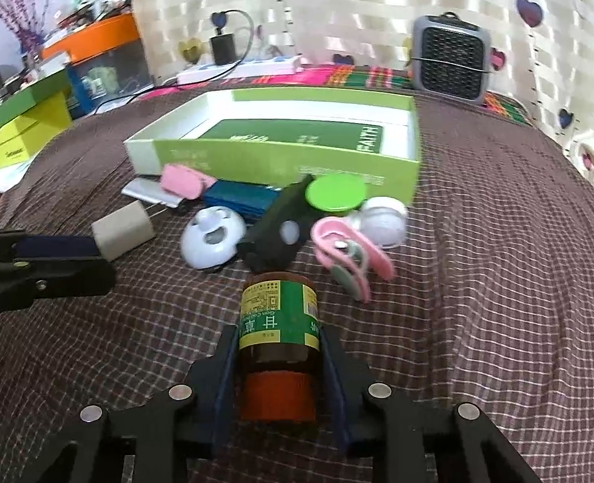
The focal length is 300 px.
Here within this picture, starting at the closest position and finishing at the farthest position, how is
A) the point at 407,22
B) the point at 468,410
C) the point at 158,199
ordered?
1. the point at 468,410
2. the point at 158,199
3. the point at 407,22

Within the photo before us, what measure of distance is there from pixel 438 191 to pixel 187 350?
0.20m

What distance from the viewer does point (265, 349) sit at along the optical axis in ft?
0.32

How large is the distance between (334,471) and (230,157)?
0.20 meters

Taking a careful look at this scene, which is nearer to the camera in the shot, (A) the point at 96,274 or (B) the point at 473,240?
(A) the point at 96,274

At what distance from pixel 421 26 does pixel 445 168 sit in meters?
0.25

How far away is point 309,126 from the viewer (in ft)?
0.95

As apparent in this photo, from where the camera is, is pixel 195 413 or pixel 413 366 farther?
pixel 413 366

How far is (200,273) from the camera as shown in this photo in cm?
16.2

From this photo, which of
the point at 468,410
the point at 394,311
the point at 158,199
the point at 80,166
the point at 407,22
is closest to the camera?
the point at 468,410

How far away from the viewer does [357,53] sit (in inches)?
20.48

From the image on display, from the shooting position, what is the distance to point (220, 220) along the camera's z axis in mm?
165

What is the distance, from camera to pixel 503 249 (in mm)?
158

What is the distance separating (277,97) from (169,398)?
0.32 meters

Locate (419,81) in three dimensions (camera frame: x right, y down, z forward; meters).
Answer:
(0.179, -0.233, 0.365)

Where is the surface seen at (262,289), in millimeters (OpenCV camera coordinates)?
(-13, 18, 111)

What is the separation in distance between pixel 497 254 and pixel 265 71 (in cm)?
50.8

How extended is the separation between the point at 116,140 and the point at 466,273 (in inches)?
16.49

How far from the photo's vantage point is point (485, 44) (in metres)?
0.28

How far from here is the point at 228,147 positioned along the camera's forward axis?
0.20 meters

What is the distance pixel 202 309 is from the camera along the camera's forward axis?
0.14 m

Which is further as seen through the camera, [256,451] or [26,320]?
[26,320]

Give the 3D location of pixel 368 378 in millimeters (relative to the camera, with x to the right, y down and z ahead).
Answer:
(22, 42, 83)
